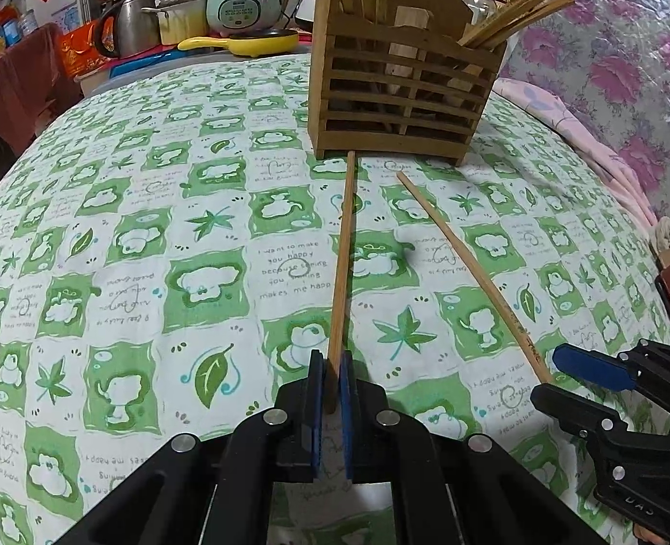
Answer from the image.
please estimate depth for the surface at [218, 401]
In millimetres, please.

108 mm.

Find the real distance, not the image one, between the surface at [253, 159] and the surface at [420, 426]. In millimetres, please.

209 mm.

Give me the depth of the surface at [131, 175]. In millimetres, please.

189 mm.

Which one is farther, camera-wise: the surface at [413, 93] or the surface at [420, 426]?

The surface at [413, 93].

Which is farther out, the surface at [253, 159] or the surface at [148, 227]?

The surface at [253, 159].

